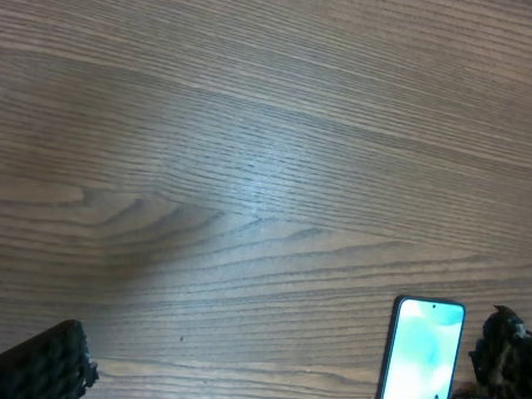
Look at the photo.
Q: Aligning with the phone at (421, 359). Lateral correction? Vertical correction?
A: Right by 14 cm, down by 21 cm
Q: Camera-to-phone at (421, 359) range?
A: Approx. 35 cm
